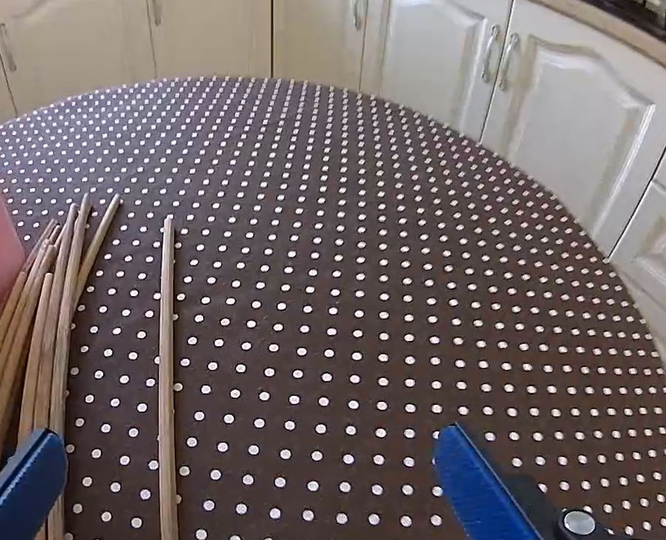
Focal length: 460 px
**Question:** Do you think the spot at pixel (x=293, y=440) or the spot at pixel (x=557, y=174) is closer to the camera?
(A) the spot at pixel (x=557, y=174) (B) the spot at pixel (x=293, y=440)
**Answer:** B

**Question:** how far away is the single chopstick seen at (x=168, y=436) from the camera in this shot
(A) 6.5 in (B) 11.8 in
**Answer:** A

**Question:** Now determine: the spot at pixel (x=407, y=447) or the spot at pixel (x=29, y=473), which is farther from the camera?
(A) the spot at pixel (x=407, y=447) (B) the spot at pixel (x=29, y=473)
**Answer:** A

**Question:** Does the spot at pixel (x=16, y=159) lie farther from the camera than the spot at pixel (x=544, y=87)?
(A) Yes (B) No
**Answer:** B

